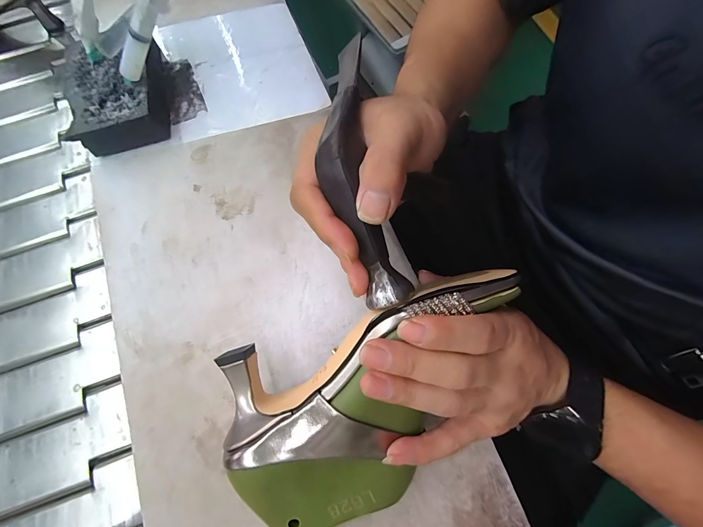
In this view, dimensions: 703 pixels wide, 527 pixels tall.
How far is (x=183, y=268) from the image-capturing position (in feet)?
0.931

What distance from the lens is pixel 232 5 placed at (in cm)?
39.0

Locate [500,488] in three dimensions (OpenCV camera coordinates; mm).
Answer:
(104, 157, 227)

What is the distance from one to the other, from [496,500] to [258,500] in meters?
0.161

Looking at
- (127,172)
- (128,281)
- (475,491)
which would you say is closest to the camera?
(475,491)

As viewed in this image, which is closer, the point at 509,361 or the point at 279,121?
the point at 509,361

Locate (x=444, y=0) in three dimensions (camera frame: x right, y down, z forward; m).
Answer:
(0.087, -0.246, 0.305)

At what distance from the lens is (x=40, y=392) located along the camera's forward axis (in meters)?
0.310

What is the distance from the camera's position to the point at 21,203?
382mm

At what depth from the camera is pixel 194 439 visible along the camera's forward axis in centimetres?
24.2

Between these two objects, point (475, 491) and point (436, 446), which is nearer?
point (436, 446)

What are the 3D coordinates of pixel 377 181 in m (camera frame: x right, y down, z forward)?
(0.013, -0.042, 0.166)

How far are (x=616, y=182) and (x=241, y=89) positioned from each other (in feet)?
1.173

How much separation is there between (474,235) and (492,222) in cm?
2.8

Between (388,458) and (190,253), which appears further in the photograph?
(190,253)

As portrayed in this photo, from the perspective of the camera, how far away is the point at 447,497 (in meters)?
0.227

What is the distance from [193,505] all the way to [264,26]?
470 millimetres

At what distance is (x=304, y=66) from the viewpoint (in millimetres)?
359

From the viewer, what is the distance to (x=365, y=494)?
19.9 centimetres

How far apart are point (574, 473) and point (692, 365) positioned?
0.549 feet

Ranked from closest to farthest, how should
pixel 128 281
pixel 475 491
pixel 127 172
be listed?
pixel 475 491, pixel 128 281, pixel 127 172

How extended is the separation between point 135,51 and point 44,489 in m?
0.389

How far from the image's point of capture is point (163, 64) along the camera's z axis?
0.360 metres
